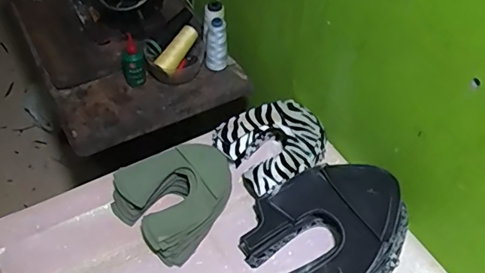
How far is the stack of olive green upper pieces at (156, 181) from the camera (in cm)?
75.7
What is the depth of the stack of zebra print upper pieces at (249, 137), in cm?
81.3
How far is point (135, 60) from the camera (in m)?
0.91
